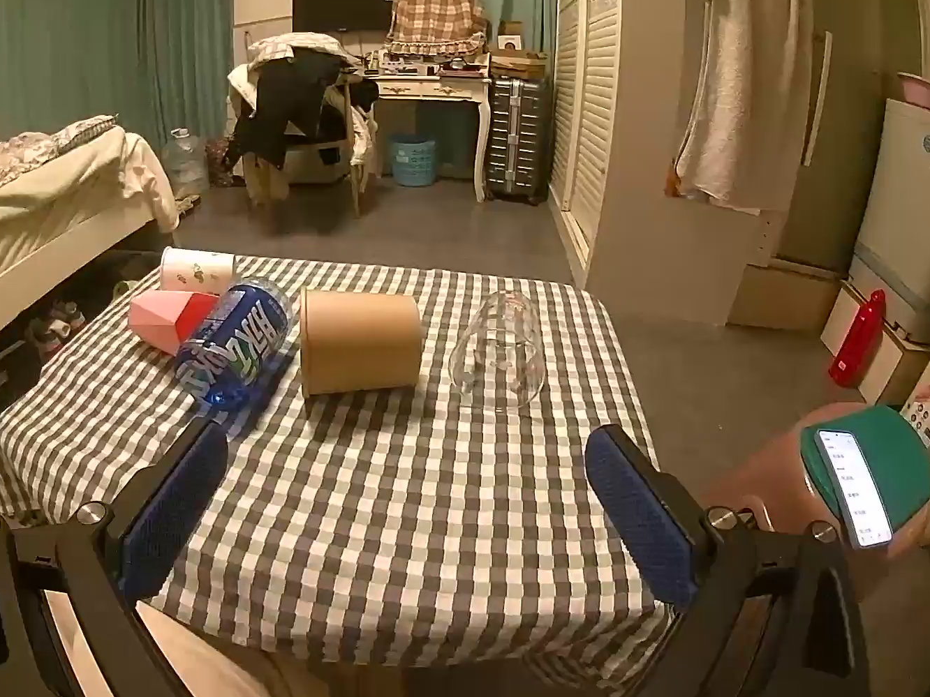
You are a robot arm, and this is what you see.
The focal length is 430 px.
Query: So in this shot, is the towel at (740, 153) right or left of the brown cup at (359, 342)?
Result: Right.
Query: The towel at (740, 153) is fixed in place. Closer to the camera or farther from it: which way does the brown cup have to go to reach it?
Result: Farther.
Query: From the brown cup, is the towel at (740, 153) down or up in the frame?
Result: Up.
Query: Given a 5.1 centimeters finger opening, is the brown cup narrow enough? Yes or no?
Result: No.
